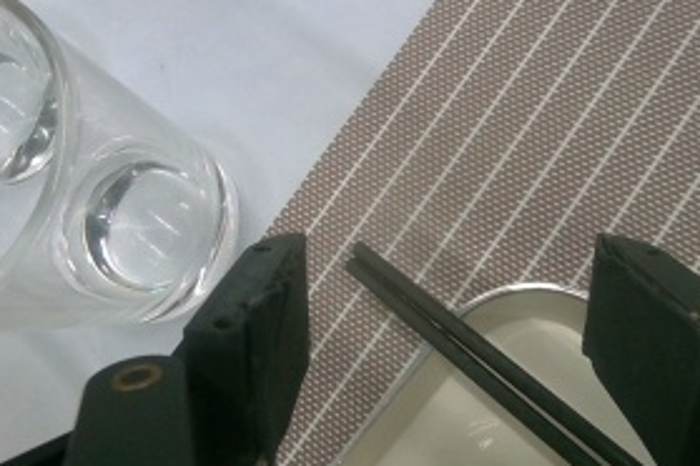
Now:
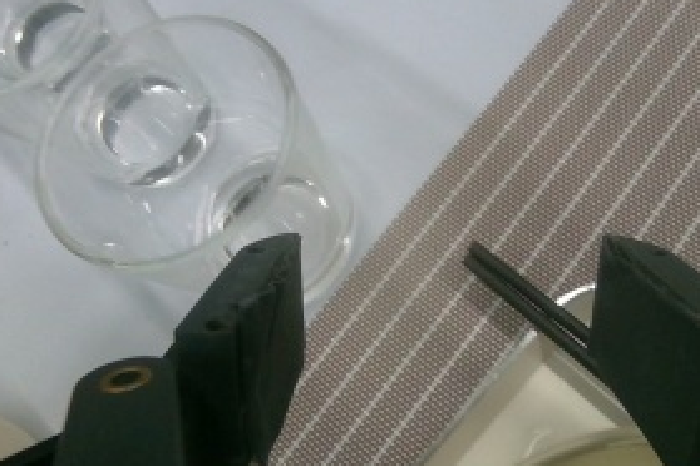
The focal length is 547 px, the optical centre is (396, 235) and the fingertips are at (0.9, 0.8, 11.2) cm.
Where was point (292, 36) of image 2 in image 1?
out of view
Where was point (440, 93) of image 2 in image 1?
[333, 51]
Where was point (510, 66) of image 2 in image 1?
[416, 13]
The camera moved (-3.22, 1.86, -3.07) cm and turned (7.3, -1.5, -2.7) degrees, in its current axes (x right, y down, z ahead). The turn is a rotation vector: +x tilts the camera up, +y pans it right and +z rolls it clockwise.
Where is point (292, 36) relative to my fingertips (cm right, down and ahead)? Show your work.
In image 1: out of view, so can't triangulate
Estimated depth ≈ 24.7 cm
Right of the camera = (x - centre x) * depth / focal length = (292 - 396) * 24.7 / 547 = -4.7 cm
Down from the camera = (y - centre y) * depth / focal length = (36 - 235) * 24.7 / 547 = -9.0 cm
Offset = (right, down, depth) - fingertips = (-4.7, -9.0, 24.7) - (0.9, 0.8, 11.2) = (-5.6, -9.8, 13.5) cm
Is that point where the fingertips would close? no
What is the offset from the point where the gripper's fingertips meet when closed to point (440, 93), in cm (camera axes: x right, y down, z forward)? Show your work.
In image 1: (333, 51)
Lens distortion: small
Without the rotation = (333, 51) rotated by (-7.3, 1.5, 2.7) degrees = (356, 124)
Shift in x = 356 - 440 = -84 px
Pixels from centre = 356 - 396 = -40 px
Depth = (focal length * move right - pixels from centre * move ahead) / shift = (547 * (-3.22) - (-40) * (-3.07)) / (-84) = (-1761.34 - 122.8) / (-84) = -1884.14 / (-84) = 22.4 cm
Right of the camera = (x - centre x) * depth / focal length = (440 - 396) * 22.4 / 547 = 1.8 cm
Down from the camera = (y - centre y) * depth / focal length = (93 - 235) * 22.4 / 547 = -5.8 cm
Offset = (right, down, depth) - fingertips = (1.8, -5.8, 22.4) - (0.9, 0.8, 11.2) = (0.9, -6.6, 11.2) cm
Is that point where the fingertips would close? no
